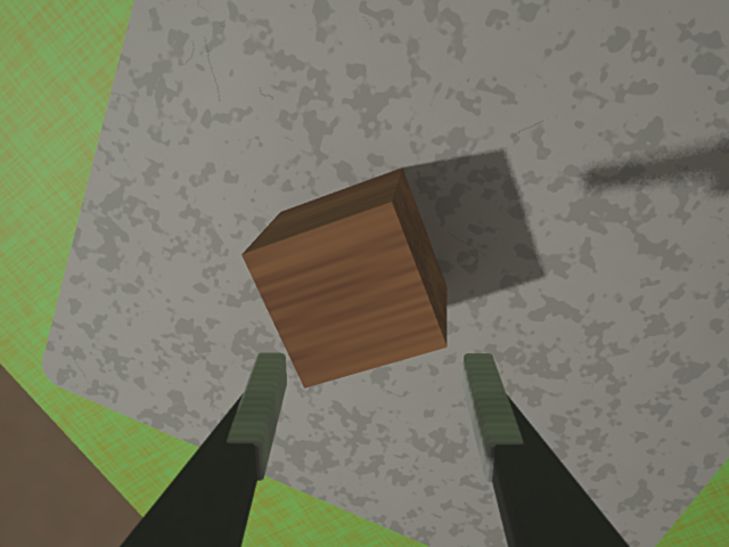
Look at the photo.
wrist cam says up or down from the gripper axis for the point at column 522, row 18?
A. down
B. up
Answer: B. up
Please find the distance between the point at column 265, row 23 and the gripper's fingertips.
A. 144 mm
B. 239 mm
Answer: A. 144 mm
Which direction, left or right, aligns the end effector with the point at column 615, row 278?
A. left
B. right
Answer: B. right
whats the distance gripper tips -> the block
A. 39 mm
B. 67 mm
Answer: B. 67 mm
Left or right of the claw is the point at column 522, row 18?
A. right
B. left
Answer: A. right
